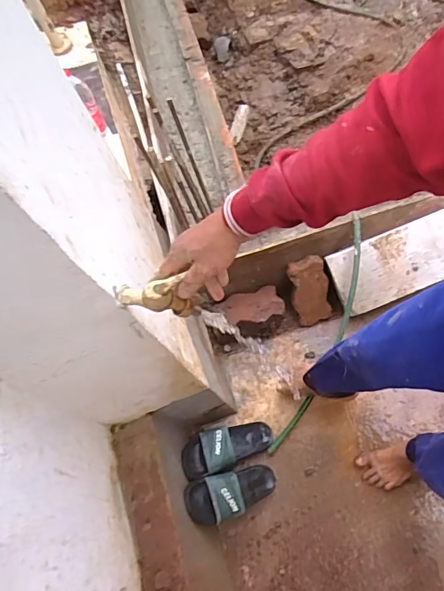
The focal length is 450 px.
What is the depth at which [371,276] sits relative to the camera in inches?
51.11

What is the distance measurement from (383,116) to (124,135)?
58.85 inches

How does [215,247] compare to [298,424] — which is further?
[298,424]

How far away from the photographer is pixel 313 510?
1.19 m

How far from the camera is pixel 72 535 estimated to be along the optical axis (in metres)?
0.78

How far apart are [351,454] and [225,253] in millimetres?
928

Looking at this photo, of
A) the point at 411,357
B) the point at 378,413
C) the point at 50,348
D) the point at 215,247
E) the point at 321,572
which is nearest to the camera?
the point at 215,247

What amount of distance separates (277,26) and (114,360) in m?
1.80

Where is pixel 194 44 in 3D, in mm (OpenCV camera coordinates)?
(-78, -973, 1772)

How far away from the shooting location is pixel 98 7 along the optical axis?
194.0 cm

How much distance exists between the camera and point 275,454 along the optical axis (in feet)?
4.13

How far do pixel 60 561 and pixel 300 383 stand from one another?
709 mm

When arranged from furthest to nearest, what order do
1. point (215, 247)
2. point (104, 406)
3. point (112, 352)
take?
1. point (104, 406)
2. point (112, 352)
3. point (215, 247)

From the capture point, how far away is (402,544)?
1102mm

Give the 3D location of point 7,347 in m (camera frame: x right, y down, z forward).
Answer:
(-0.276, 0.070, 0.682)

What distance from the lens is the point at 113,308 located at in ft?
2.21

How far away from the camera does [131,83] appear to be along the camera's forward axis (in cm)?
196.8

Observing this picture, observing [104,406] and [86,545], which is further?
[104,406]

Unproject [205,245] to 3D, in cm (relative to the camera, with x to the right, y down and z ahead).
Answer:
(-1.0, -5.8, 53.3)

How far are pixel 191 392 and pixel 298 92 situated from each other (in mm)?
1423

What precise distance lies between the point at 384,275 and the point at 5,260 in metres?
1.06

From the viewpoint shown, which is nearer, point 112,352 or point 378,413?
point 112,352

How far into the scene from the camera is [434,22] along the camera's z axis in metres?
1.75
